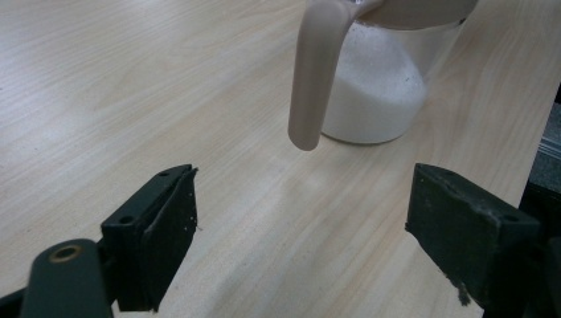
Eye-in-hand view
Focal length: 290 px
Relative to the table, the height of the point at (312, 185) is 0 centimeters.
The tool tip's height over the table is 4 centimeters.
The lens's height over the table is 13 centimeters.
